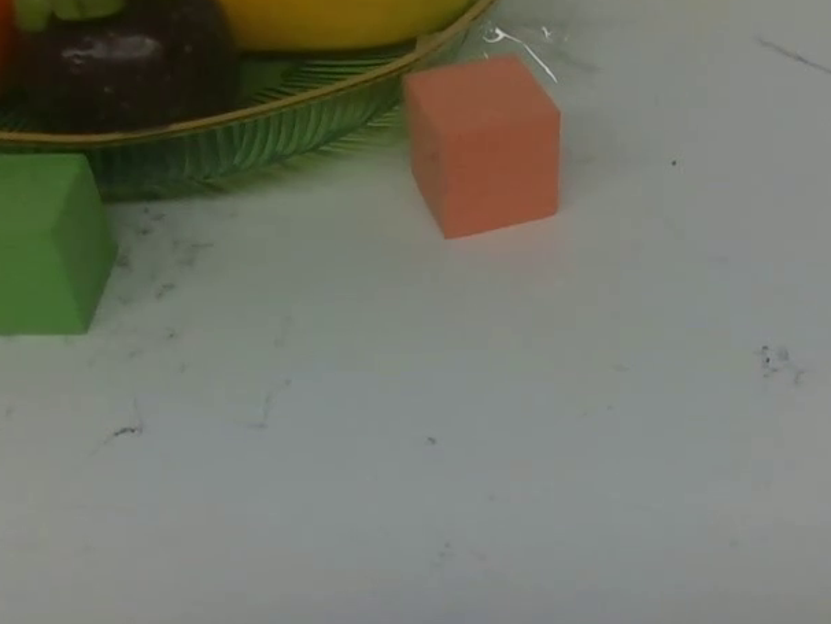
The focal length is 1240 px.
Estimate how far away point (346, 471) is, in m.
0.296
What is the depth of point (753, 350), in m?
0.324
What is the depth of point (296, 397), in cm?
31.5
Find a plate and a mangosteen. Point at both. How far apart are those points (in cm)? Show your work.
Plate: at (310, 96), depth: about 34.5 cm
Mangosteen: at (128, 41), depth: about 34.4 cm
Gap across the image: about 5.2 cm
Depth gap = 34.5 - 34.4 = 0.1 cm
Straight-line distance = sqrt(gap across the image^2 + depth gap^2) = sqrt(5.2^2 + 0.1^2) = 5.2 cm
